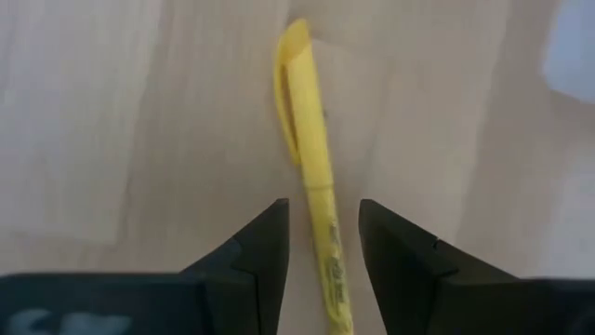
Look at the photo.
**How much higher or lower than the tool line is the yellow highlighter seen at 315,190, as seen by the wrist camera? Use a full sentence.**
In the end effector frame, the vertical misalignment between the approach axis and the yellow highlighter seen at 315,190 is 0.6 cm up.

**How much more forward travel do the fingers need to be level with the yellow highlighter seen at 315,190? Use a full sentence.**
Moving straight along its axis, the tool tip reaches the level of the yellow highlighter seen at 315,190 after 1.1 cm.

